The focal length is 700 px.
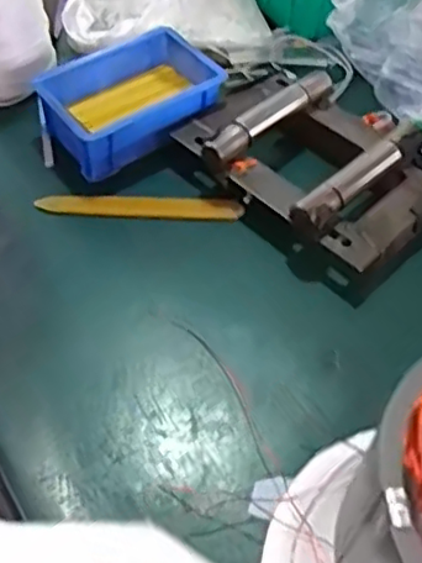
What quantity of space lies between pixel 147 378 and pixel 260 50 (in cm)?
38.2

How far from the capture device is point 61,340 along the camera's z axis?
500 mm

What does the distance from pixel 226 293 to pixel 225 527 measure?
0.576ft

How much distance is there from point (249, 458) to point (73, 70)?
367 millimetres

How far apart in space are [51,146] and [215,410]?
0.284m

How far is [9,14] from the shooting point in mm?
586

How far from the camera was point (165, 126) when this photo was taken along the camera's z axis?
0.595 m

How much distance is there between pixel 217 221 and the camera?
0.576m

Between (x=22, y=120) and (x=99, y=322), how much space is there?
0.759ft

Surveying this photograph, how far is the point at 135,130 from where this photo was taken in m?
0.570

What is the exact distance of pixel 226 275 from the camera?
54.5 centimetres

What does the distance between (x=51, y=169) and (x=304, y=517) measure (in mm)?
352

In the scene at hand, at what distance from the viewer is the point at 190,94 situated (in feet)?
1.913

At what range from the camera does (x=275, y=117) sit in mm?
583

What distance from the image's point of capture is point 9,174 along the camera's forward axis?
58.6 centimetres

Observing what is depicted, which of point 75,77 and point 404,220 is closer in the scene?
point 404,220

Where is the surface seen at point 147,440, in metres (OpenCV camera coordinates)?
(-0.041, 0.099, 0.455)

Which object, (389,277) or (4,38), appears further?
(4,38)

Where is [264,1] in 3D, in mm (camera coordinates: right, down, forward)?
(56, -290, 711)

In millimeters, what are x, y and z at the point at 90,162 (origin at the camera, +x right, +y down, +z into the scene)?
(-99, -98, 566)
